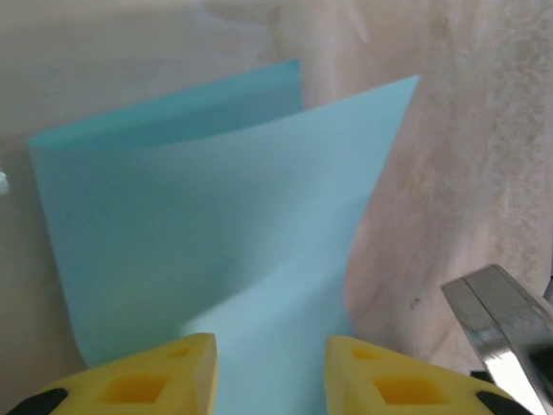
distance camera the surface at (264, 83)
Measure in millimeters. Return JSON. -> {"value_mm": 116}
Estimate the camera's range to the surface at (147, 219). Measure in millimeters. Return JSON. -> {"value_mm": 93}
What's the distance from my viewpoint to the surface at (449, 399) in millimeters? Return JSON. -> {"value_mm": 62}
